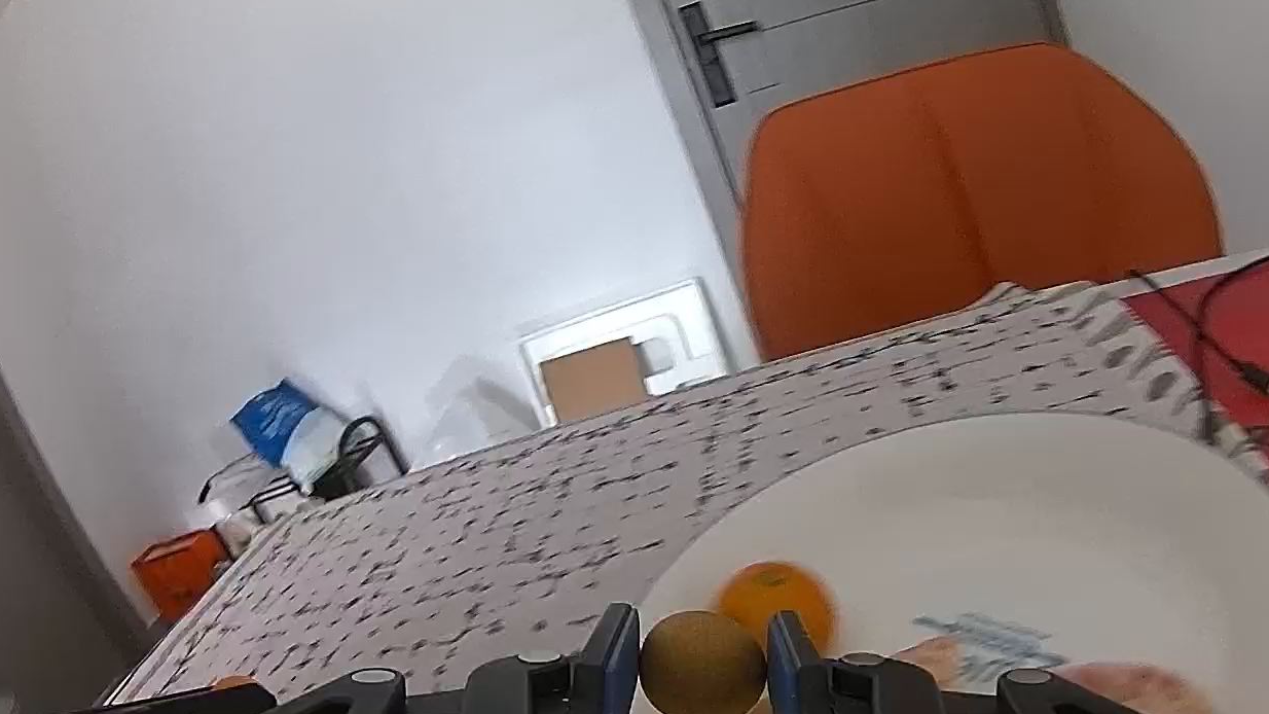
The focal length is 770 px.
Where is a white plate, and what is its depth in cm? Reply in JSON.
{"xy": [1059, 539], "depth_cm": 24.2}
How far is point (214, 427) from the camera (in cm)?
201.7
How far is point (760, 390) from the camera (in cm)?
48.0
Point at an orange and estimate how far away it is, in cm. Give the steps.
Position in the image: (763, 590)
Opposite edges: (717, 598), (834, 611)
Apparent span = √((834 - 717)² + (611 - 598)²) = 118 px
Real span ≈ 3.7 cm
Distance = focal length · real span / apparent span = 770 · 3.7 / 118 = 24.1 cm
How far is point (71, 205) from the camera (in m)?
1.69
